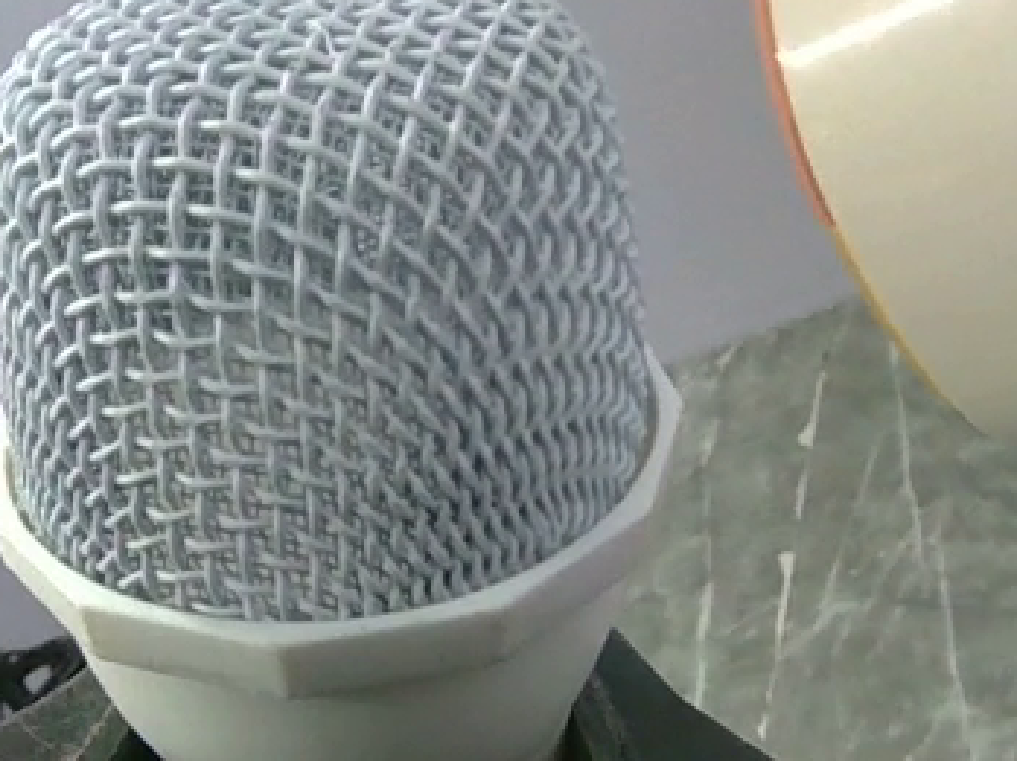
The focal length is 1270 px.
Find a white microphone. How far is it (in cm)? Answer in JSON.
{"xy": [336, 395], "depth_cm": 7.4}
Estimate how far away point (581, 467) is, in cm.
8.3
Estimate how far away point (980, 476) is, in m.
0.506
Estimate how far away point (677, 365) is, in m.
0.706
